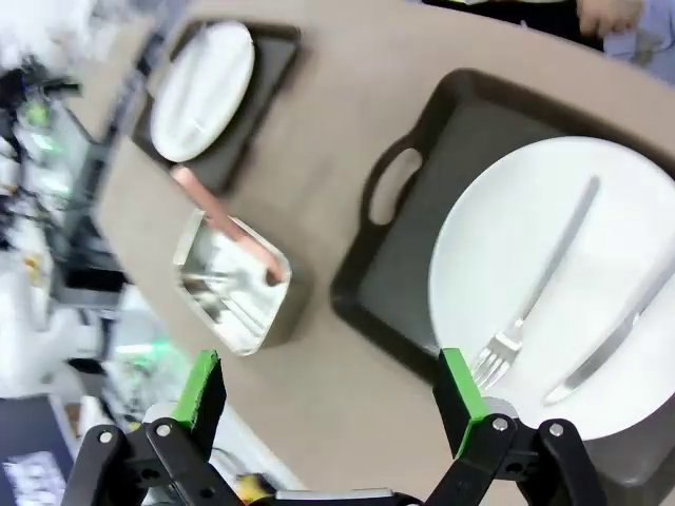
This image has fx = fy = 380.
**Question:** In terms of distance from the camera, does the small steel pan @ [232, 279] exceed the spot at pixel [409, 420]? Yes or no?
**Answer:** yes

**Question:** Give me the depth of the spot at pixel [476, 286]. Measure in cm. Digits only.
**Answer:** 32

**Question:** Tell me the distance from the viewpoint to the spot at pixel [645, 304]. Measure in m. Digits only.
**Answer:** 0.24

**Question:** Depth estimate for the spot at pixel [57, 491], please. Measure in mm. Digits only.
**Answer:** 677

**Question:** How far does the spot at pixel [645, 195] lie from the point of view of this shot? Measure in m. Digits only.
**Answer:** 0.25

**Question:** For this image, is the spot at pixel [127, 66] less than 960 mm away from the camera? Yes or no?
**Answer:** no

